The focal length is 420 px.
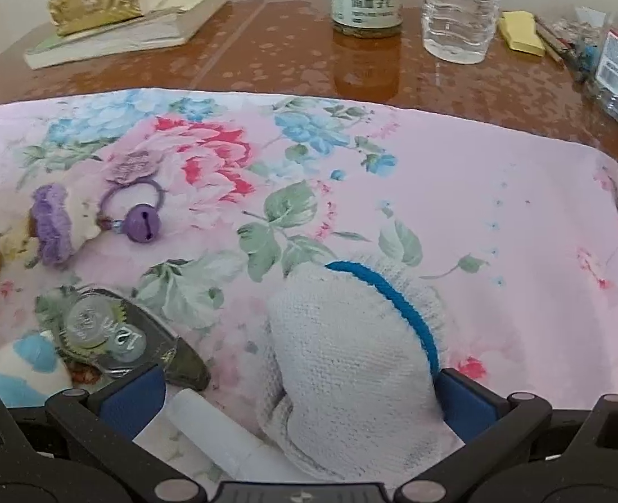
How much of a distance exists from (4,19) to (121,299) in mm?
1892

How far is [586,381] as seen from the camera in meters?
0.152

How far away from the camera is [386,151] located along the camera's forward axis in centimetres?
25.1

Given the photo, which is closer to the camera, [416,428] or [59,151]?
[416,428]

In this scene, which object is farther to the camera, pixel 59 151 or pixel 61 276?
pixel 59 151

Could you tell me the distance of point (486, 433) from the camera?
0.229 feet

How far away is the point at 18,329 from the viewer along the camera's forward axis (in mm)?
185

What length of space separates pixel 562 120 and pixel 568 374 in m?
0.218

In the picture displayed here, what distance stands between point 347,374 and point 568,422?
66 millimetres

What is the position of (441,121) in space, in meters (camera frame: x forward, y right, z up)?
(0.269, 0.091, 0.090)

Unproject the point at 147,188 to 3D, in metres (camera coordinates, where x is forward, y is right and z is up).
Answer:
(0.244, -0.099, 0.039)

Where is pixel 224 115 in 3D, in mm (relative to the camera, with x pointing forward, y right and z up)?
(287, -60, 98)

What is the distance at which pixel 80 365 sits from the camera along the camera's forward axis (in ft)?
0.563

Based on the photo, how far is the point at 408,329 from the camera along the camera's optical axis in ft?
0.449

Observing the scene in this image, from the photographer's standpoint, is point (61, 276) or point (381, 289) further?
point (61, 276)

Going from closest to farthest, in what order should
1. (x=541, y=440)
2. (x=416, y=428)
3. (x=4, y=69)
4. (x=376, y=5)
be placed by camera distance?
(x=541, y=440) < (x=416, y=428) < (x=376, y=5) < (x=4, y=69)

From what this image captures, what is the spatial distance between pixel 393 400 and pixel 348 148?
0.172 metres

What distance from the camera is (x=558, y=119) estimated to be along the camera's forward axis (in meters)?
0.279

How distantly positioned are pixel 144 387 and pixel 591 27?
594 mm

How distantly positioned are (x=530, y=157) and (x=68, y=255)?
28.6 centimetres

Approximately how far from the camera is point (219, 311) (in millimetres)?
189

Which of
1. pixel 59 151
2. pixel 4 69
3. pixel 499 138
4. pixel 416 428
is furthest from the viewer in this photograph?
pixel 4 69

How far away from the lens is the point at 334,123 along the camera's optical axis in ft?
0.892
